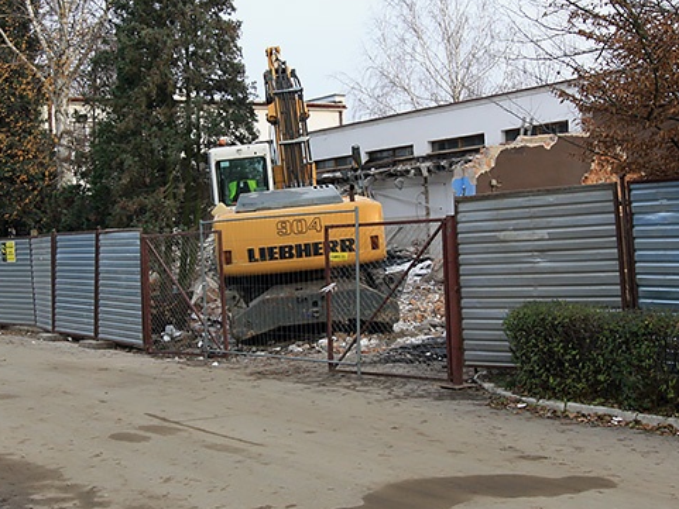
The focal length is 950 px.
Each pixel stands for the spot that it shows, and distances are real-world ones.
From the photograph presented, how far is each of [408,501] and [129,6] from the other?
82.6ft

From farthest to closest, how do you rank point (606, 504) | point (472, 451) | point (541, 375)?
point (541, 375), point (472, 451), point (606, 504)

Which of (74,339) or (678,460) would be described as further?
(74,339)

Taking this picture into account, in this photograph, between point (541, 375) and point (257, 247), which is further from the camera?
point (257, 247)

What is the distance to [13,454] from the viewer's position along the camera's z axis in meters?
9.09

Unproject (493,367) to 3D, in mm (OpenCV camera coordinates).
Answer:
(1794, 1319, 11248)

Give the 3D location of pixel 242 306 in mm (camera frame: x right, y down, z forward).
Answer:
(-1650, 881, 16028)

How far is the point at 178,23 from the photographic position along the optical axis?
29.1 metres

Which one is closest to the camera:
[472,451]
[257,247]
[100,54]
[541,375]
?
[472,451]

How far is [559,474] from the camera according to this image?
7510 millimetres

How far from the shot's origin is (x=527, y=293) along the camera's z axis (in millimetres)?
11027

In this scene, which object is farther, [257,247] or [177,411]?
[257,247]

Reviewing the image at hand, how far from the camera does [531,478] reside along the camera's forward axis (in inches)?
292

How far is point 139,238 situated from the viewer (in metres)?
16.6

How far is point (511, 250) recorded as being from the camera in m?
11.1

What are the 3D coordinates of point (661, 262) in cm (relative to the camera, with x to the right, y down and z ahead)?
(331, 8, 994)

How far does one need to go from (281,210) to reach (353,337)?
7.88 ft

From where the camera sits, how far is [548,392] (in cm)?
1020

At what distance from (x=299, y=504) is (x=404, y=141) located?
28.3 metres

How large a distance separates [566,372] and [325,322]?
607 centimetres

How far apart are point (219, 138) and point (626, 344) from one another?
818 inches

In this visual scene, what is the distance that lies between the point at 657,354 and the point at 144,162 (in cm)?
2154

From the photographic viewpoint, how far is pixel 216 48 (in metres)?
29.1
